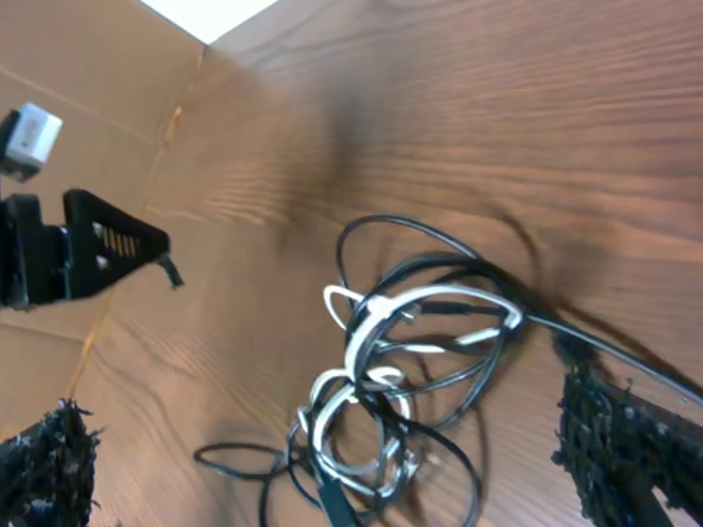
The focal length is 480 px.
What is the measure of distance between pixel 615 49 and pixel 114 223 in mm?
316

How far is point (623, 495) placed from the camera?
72mm

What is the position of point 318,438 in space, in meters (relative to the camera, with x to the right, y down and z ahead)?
(-0.020, 0.104, 0.282)

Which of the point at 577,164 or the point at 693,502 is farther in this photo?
the point at 577,164

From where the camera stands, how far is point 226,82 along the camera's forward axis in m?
0.72

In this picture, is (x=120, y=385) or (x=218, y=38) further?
(x=218, y=38)

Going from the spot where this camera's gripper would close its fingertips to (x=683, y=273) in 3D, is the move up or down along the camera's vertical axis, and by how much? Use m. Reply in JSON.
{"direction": "up", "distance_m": 0.030}

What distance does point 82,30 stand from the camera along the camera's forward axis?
2.421 ft

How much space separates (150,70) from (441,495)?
830 mm

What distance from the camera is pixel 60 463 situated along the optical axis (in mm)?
83

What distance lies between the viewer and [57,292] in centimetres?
26.1

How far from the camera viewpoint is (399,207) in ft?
1.21

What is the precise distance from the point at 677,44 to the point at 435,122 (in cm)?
15.1

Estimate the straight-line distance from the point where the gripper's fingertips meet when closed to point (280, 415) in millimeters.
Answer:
312

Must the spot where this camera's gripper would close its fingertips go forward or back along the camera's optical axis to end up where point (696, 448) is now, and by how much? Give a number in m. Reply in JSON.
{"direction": "back", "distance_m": 0.026}

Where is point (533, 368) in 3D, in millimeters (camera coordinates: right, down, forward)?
(95, 55, 259)

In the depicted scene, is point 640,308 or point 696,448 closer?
point 696,448

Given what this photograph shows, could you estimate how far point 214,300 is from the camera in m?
0.53

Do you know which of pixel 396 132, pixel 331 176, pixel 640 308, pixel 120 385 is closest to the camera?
pixel 640 308

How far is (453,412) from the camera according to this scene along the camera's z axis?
0.929ft

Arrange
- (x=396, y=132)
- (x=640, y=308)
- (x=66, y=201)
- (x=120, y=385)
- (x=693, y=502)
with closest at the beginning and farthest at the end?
(x=693, y=502)
(x=640, y=308)
(x=66, y=201)
(x=396, y=132)
(x=120, y=385)

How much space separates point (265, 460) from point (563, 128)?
1.061ft

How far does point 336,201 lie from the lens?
42.8 centimetres

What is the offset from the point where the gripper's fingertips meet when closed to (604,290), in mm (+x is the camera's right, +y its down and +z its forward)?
(134, -21, 153)

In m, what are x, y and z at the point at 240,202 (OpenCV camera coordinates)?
(-0.133, -0.073, 0.561)

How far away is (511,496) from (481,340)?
0.268 feet

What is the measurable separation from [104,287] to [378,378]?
0.19 m
